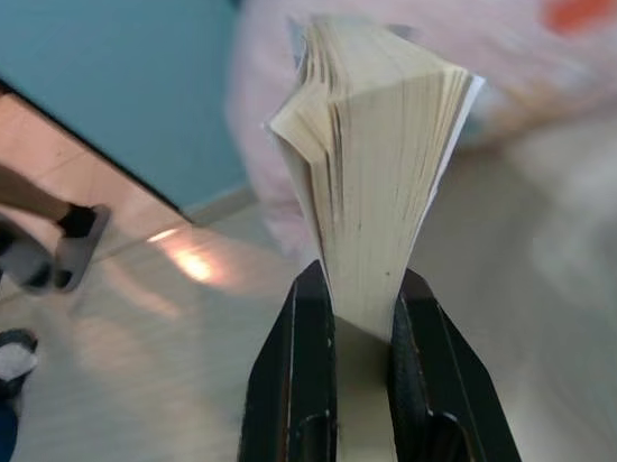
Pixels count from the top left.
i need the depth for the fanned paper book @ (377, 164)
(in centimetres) 7.3 cm
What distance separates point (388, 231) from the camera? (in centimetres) 7.6 cm
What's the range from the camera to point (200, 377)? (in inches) 33.8 in
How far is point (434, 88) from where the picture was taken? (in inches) 2.8 in
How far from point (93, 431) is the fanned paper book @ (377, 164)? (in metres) 1.027 m
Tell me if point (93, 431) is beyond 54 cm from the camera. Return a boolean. true
